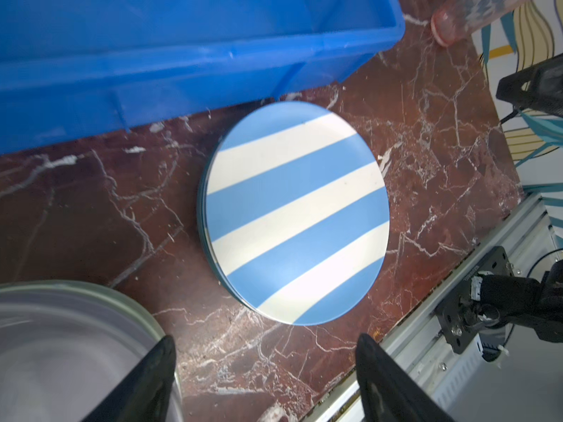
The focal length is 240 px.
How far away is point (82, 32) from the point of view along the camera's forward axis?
18.5cm

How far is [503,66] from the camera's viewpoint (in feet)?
1.69

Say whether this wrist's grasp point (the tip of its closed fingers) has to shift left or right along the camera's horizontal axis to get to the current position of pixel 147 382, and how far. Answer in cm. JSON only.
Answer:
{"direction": "left", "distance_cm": 3.3}

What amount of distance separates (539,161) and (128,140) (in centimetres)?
74.7

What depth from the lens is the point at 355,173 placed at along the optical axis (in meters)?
0.27

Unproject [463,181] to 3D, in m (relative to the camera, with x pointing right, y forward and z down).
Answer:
(0.308, 0.427, -0.047)

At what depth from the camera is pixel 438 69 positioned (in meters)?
0.43

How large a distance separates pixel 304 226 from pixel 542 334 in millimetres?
324

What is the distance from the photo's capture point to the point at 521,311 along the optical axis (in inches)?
12.92

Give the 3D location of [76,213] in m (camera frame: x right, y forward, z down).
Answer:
(-0.166, 0.180, 0.002)

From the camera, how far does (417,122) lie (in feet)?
1.27

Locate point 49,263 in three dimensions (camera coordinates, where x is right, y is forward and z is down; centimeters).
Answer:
(-17.8, 16.9, 3.7)

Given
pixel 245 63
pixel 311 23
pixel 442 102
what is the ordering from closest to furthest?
pixel 245 63
pixel 311 23
pixel 442 102

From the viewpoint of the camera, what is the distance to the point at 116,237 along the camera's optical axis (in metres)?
0.19

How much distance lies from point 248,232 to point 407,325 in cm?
26.2

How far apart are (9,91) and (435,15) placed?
1.906 feet

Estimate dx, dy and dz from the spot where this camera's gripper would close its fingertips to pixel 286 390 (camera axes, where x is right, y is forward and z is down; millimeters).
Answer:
(11, 153, 124)

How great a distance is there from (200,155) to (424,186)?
1.101ft

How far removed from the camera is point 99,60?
113mm

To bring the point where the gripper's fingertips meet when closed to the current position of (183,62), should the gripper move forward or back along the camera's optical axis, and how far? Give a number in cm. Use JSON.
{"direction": "forward", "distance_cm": 3.8}

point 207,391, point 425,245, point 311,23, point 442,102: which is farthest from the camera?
point 442,102

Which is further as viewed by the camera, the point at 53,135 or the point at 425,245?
the point at 425,245

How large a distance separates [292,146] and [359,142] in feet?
0.27

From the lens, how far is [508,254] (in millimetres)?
462

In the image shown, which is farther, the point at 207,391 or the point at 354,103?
the point at 354,103

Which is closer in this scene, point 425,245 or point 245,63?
point 245,63

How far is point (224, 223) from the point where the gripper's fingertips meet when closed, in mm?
122
